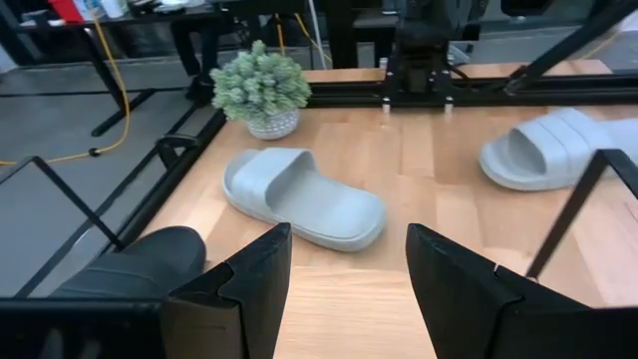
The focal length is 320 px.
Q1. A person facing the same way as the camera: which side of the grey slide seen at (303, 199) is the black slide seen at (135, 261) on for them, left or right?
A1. left

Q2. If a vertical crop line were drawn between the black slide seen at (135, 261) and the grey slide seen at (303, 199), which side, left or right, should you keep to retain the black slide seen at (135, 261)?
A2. left

